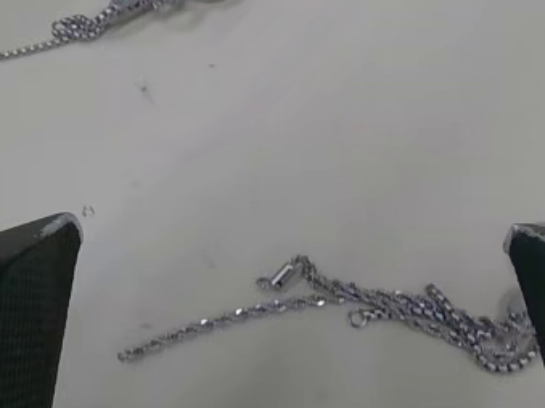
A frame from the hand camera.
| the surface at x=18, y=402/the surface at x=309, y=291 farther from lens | The surface at x=309, y=291. |
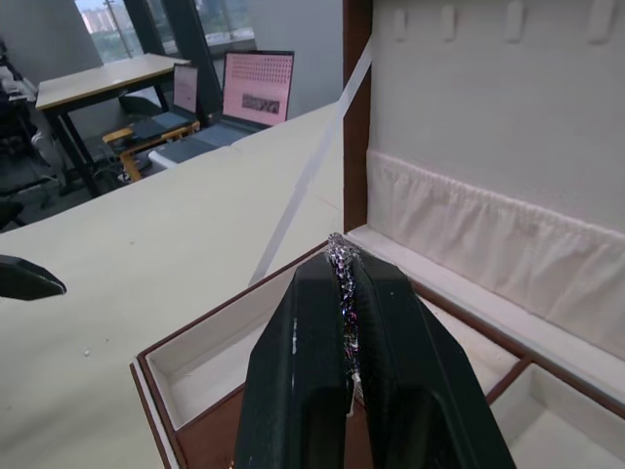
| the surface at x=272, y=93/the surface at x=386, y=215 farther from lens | The surface at x=272, y=93. |
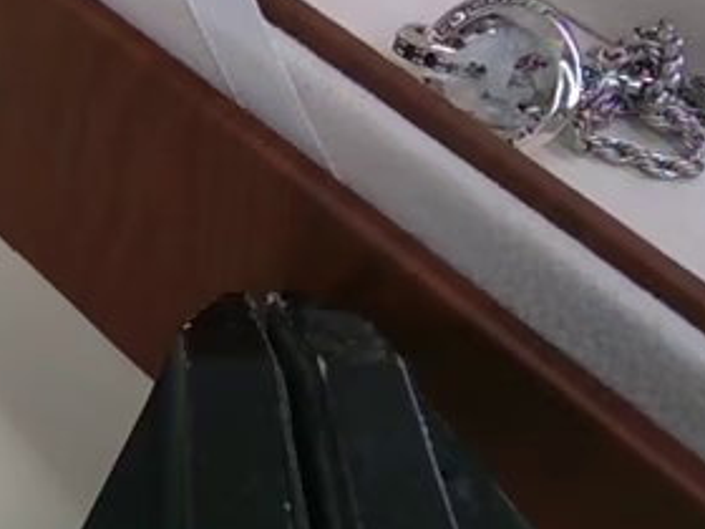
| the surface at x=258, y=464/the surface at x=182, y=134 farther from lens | The surface at x=182, y=134. |
